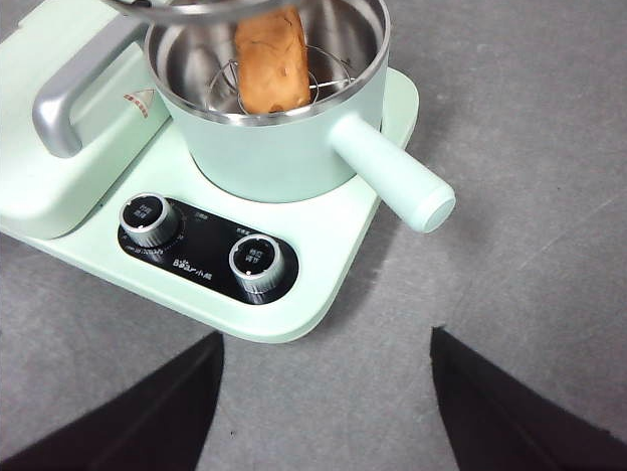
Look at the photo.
Operator: What's the camera depth reading for the orange-brown potato at <271, 58>?
[A] 70 mm [B] 282 mm [C] 141 mm
Robot: B
Operator: The steamer at <286, 138> — depth?
[A] 270 mm [B] 129 mm
Robot: A
Operator: Need depth of the spot at <391, 436> from the camera.
[A] 39 mm [B] 151 mm [C] 77 mm [D] 296 mm
Robot: D
Operator: Find out if the spot at <277, 199> is farther than 100 mm from the camera
[A] No [B] Yes
Robot: B
Operator: What's the depth of the spot at <77, 259> in this frame?
[A] 1491 mm [B] 318 mm [C] 689 mm
Robot: B
Operator: Tell me the distance from the viewpoint to the spot at <559, 271>.
[A] 188 mm [B] 55 mm [C] 346 mm [D] 102 mm
Robot: C
Operator: How much distance separates the camera from the spot at <283, 272>?
[A] 298 mm [B] 147 mm
Robot: A
Operator: If I'm looking through this camera, how far away is the spot at <285, 357>?
[A] 328 mm [B] 497 mm [C] 216 mm
Robot: A
